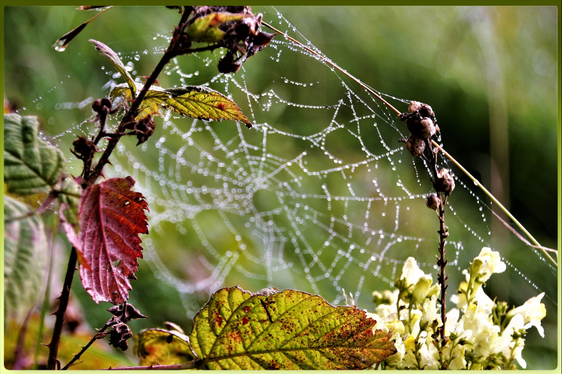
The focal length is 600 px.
<question>What is the maximum extent of the large green leaf seen at (278, 333)?</question>
<answer>Around 88 mm.</answer>
<question>Camera distance of the thorny stem seen at (92, 178)?</question>
<answer>Around 195 mm.</answer>
